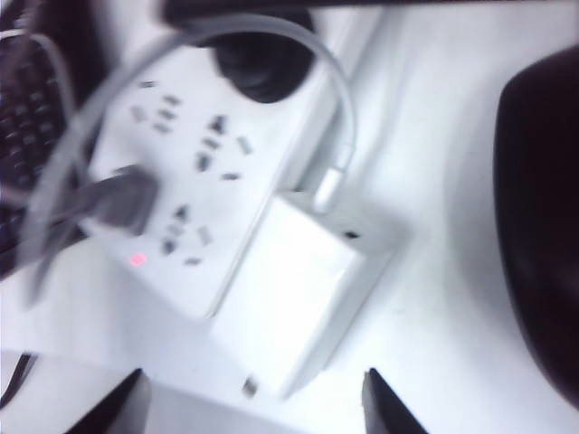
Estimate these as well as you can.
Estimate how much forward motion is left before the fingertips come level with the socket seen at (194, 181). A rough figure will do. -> 4 inches forward.
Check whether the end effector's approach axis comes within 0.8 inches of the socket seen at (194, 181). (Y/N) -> N
